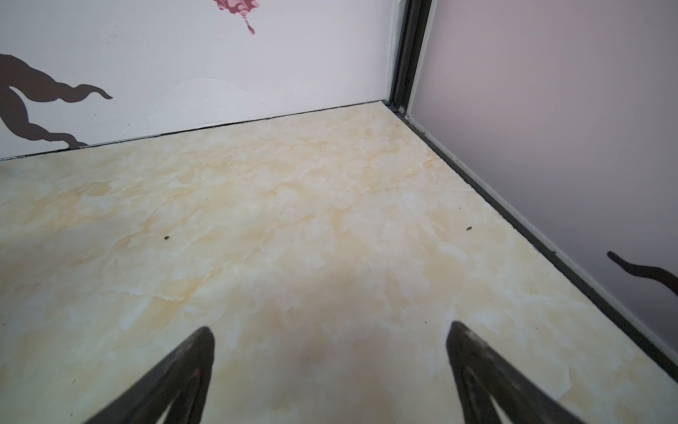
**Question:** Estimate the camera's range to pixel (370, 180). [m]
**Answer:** 0.294 m

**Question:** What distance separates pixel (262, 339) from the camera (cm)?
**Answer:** 17.4 cm

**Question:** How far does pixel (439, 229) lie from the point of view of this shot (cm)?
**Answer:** 24.2 cm

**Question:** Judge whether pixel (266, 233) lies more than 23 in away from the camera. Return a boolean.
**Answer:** false

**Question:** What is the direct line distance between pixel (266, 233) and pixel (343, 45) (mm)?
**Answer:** 350 mm

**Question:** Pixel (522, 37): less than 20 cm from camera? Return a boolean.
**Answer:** false

